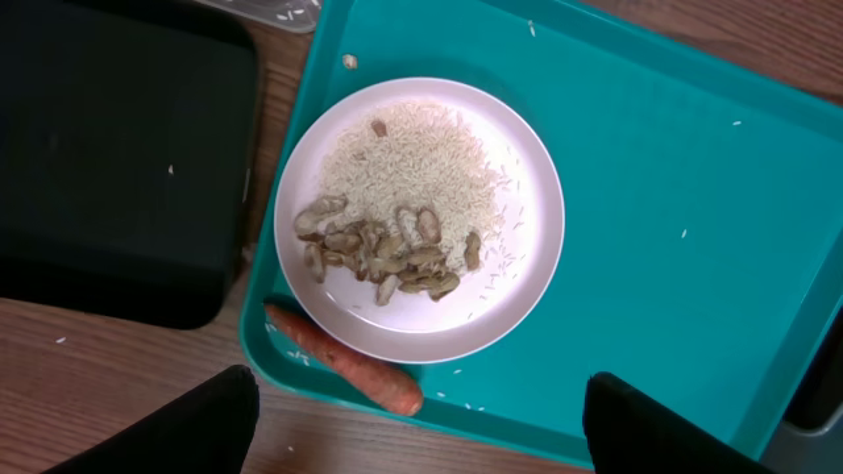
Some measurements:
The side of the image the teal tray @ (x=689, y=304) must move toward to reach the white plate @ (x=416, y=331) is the left.
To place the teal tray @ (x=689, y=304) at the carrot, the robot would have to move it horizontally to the left in the image.
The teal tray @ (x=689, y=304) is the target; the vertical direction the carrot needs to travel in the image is up.
